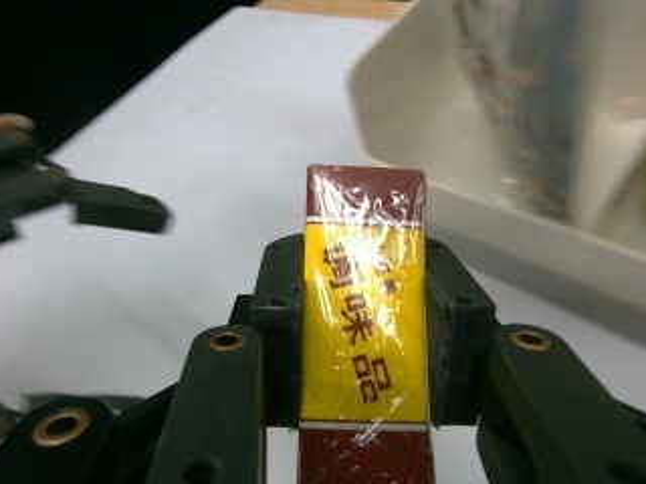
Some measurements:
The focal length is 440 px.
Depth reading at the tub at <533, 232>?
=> ~20.5 centimeters
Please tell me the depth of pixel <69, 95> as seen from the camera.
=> ~98.9 centimeters
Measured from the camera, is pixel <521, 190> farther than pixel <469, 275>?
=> yes
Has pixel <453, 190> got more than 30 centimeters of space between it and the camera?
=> no
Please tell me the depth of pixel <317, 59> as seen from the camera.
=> ~43.0 centimeters
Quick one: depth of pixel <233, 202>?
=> ~34.0 centimeters
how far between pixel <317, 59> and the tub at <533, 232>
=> ~30.3 centimeters
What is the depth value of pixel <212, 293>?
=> ~29.2 centimeters
